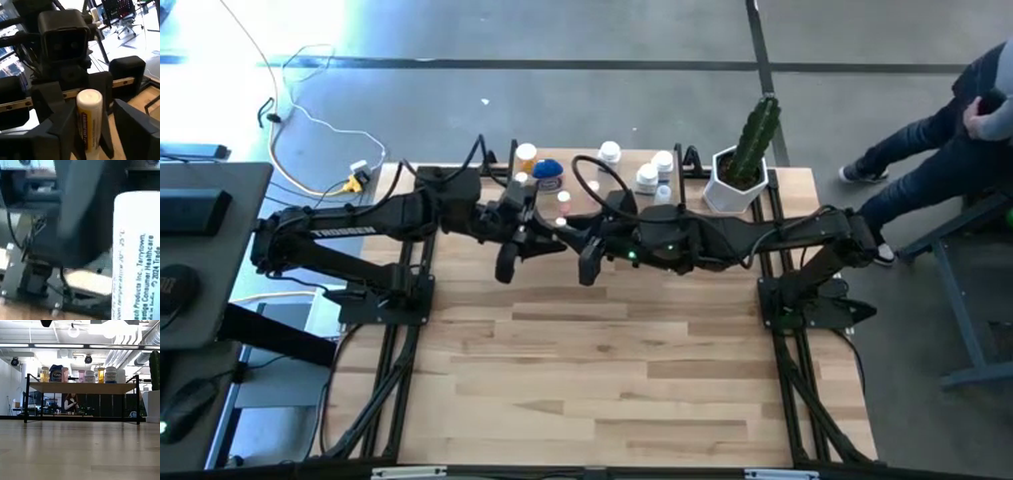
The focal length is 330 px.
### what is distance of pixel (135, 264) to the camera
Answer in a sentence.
Seen from the camera, pixel (135, 264) lies at a depth of 74mm.

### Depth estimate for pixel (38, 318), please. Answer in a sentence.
From the viewpoint of this photo, pixel (38, 318) is 652mm away.

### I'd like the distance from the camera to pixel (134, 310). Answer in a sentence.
The camera is separated from pixel (134, 310) by 76mm.

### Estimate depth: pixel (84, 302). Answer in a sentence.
The camera sees pixel (84, 302) at a depth of 708mm.

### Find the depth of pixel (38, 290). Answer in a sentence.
The camera sees pixel (38, 290) at a depth of 671mm.

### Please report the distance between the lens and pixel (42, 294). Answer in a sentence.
Relative to the camera, pixel (42, 294) sits at a depth of 677mm.

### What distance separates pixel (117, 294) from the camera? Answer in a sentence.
Pixel (117, 294) appears at a camera distance of 80mm.

